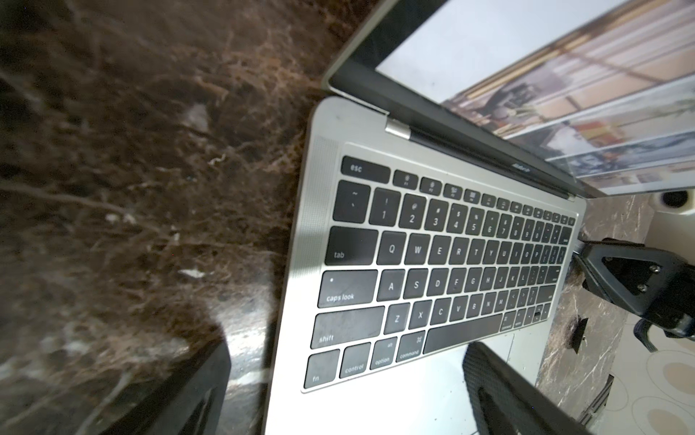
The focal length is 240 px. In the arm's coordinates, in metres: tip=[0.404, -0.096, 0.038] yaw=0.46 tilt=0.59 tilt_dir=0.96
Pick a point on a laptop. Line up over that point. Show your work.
Laptop: at (500, 111)
Where the gripper would land: (324, 328)
Gap right in the image ≈ 0.066 m
Gap up in the image ≈ 0.088 m
Image right, in the arm's axes = (cos(yaw), sin(yaw)) = (cos(0.46), sin(0.46)) = (0.896, 0.444)
Image up, in the arm's axes = (-sin(yaw), cos(yaw)) = (-0.444, 0.896)
Move = gap right * image right + gap up * image up = 0.066 * (0.896, 0.444) + 0.088 * (-0.444, 0.896) = (0.020, 0.108) m
Target = tip + move = (0.404, -0.096) + (0.020, 0.108) = (0.424, 0.012) m
Distance to move = sqrt(0.020^2 + 0.108^2) = 0.110 m
Lined up already (within 0.02 m)? 0.110 >= 0.02, so no
